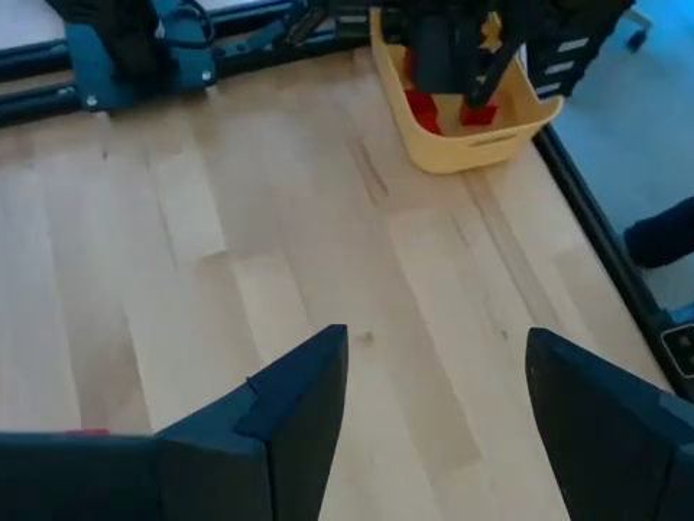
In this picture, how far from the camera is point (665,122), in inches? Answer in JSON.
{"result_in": 58.7}
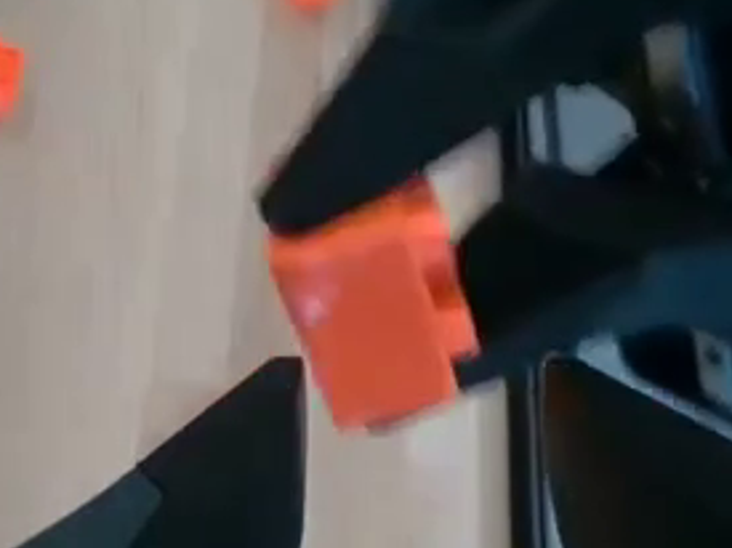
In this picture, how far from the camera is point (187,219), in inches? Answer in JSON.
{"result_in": 19.6}
